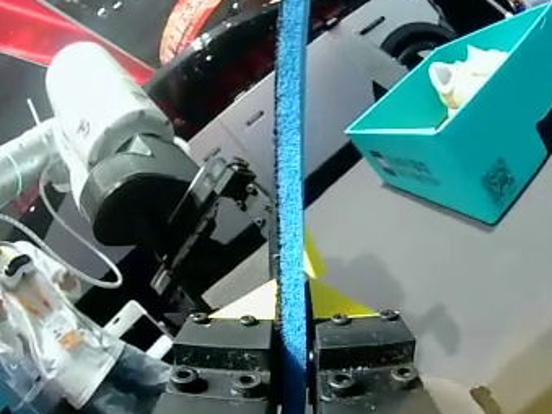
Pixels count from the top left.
Estimate the camera's range to the insole located at (293, 108). [m] Round it. Just the number.
Answer:
0.09
Estimate how far from the lens the point at (12, 101) is. [m] Round it. Just the number.
Answer:
4.84
If I drew a straight line from the insole located at (293, 108) to the point at (192, 186), how long would it be in m? Round it. Just the number.
Answer:
0.18
Tell me the distance between the point at (209, 199) and the point at (404, 82). [m] Round it. Just the number.
Answer:
0.57
Assess if the point at (551, 80) is at a larger distance from the camera than the point at (192, 186). (yes/no)
Answer:
Yes.
Distance from the point at (12, 101) to the point at (140, 59) in m? Round it. Just the number.
Answer:
2.75
Say how far the point at (551, 80) is from the point at (419, 52). [m] Round it. Just the number.
Answer:
2.55
